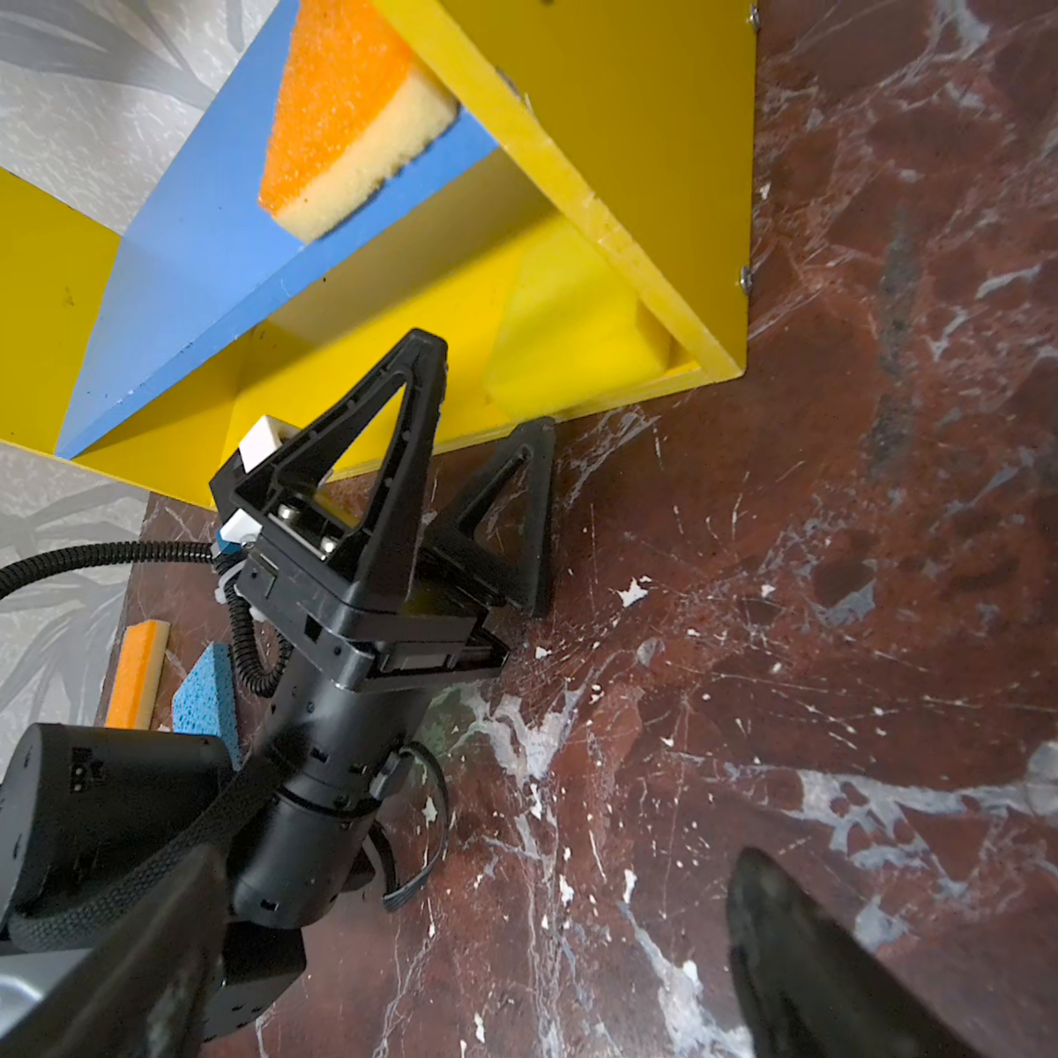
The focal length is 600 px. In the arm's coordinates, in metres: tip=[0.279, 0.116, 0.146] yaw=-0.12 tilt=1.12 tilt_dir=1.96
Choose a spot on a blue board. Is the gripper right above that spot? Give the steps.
Blue board: at (211, 266)
Going straight down, the gripper lands at: (779, 847)
Offset right in the picture ≈ -0.155 m
Offset up in the picture ≈ 0.234 m
Picture right, in the arm's axes = (cos(yaw), sin(yaw)) = (cos(-0.12), sin(-0.12)) = (0.993, -0.120)
Picture up, in the arm's axes = (-sin(yaw), cos(yaw)) = (0.120, 0.993)
Move = offset right × picture right + offset up × picture up = -0.155 × (0.993, -0.120) + 0.234 × (0.120, 0.993) = (-0.126, 0.251) m
Target = tip + move = (0.279, 0.116) + (-0.126, 0.251) = (0.153, 0.367) m
Length of the move = √((-0.126)² + 0.251²) = 0.281 m
Lined up (within 0.02 m)? 0.281 ≥ 0.02, so no
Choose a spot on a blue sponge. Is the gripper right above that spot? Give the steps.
Blue sponge: at (204, 707)
Going straight down, the gripper lands at: (779, 847)
Offset right in the picture ≈ -0.402 m
Offset up in the picture ≈ 0.087 m
Picture right, in the arm's axes = (cos(yaw), sin(yaw)) = (cos(-0.12), sin(-0.12)) = (0.993, -0.120)
Picture up, in the arm's axes = (-sin(yaw), cos(yaw)) = (0.120, 0.993)
Move = offset right × picture right + offset up × picture up = -0.402 × (0.993, -0.120) + 0.087 × (0.120, 0.993) = (-0.389, 0.135) m
Target = tip + move = (0.279, 0.116) + (-0.389, 0.135) = (-0.110, 0.251) m
Length of the move = √((-0.389)² + 0.135²) = 0.412 m
Lined up (within 0.02 m)? 0.412 ≥ 0.02, so no
